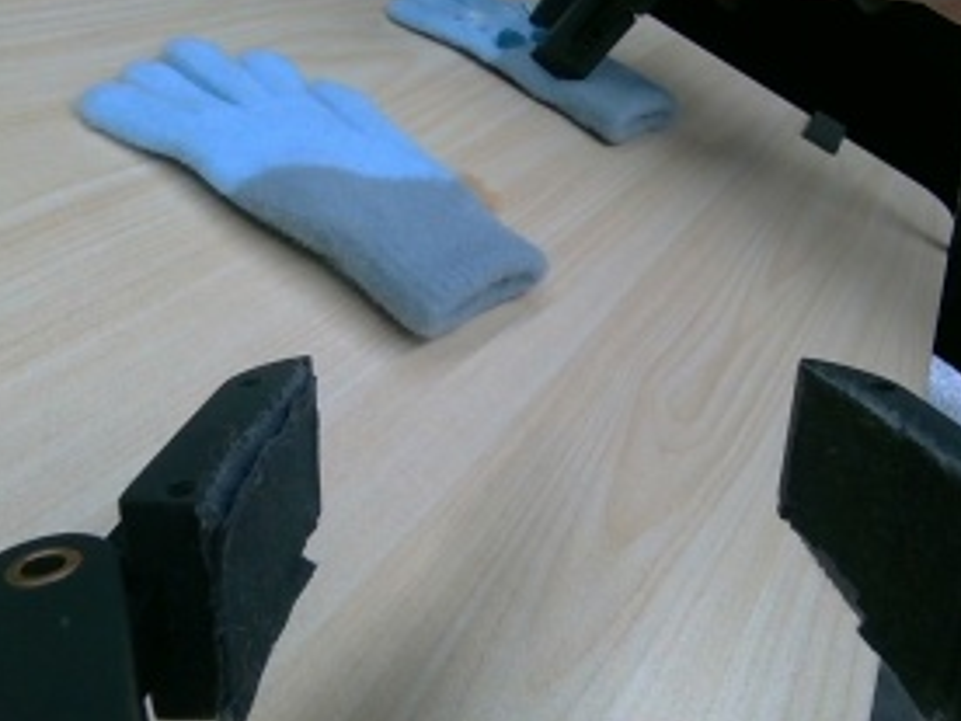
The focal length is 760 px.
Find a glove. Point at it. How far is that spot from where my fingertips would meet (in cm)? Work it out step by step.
Where the fingertips would meet: pixel (552, 412), depth ≈ 11.4 cm
Glove: pixel (283, 141), depth ≈ 21.5 cm
Ahead = object depth − fingertip depth = 21.5 − 11.4 = 10.1 cm
Right of the fingertips ≈ -6.8 cm
Down from the fingertips ≈ -7.1 cm
Distance = √(ahead² + right² + down²) = √(10.1² + (-6.8)² + (-7.1)²) = 14.1 cm
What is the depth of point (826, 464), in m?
0.092
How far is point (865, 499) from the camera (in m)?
0.084
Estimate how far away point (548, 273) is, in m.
0.240
